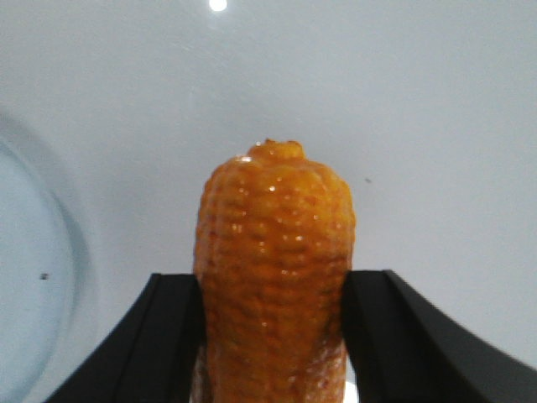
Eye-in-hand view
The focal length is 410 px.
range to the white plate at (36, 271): 232 millimetres
